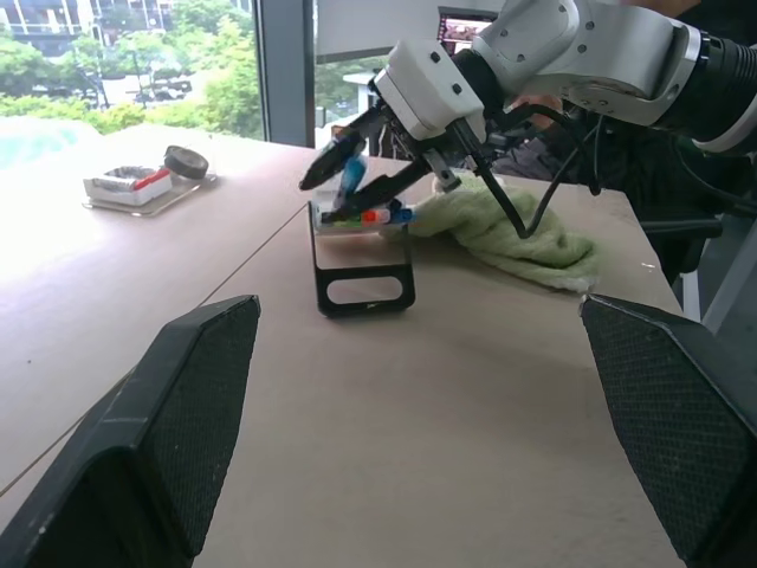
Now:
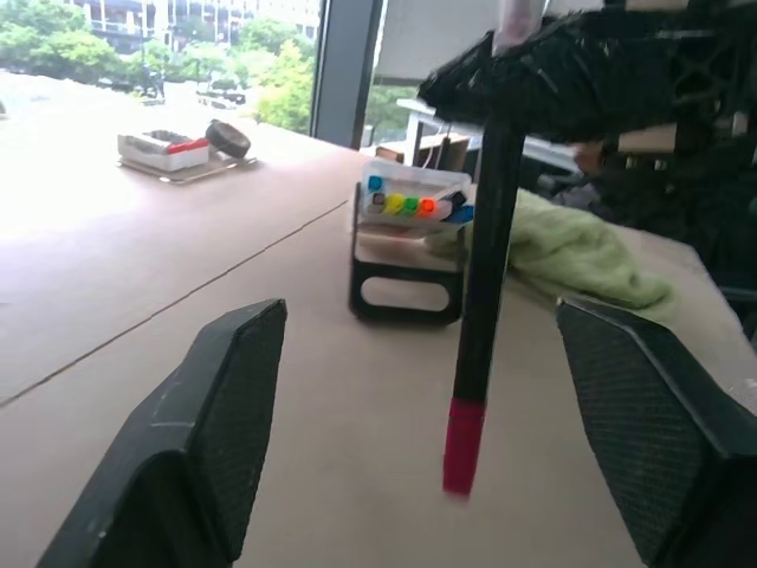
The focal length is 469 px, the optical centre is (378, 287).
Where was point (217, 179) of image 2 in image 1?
[184, 204]
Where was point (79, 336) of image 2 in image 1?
[104, 378]
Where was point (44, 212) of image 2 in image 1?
[37, 265]
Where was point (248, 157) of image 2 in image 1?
[209, 175]
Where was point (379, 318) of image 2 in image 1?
[345, 315]
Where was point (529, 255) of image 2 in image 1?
[470, 233]
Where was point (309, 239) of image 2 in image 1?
[277, 248]
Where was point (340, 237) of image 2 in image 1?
[304, 240]
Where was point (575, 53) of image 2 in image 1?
moved
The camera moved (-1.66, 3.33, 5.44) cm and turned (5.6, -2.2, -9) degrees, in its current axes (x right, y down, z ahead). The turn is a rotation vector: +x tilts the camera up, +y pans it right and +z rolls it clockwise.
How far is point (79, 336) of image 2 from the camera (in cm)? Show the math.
Same point in image 1: (104, 378)
Lens distortion: small
Corrected for the turn = (104, 378) rotated by (-5.6, 2.2, 9) degrees = (108, 381)
Shift in y = 381 - 336 = 45 px
Pixels from centre = 381 - 287 = 94 px
Depth = (focal length * move down - pixels from centre * move ahead) / shift = (469 * 3.33 - 94 * 5.44) / 45 = (1561.77 - 511.36) / 45 = 1050.41 / 45 = 23.3 cm
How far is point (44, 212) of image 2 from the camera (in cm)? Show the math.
Same point in image 1: (37, 265)
Lens distortion: small
Corrected for the turn = (37, 265) rotated by (-5.6, 2.2, 9) degrees = (69, 261)
Shift in y = 261 - 212 = 49 px
Pixels from centre = 261 - 287 = -26 px
Depth = (focal length * move down - pixels from centre * move ahead) / shift = (469 * 3.33 - (-26) * 5.44) / 49 = (1561.77 - (-141.44)) / 49 = 1703.21 / 49 = 34.8 cm
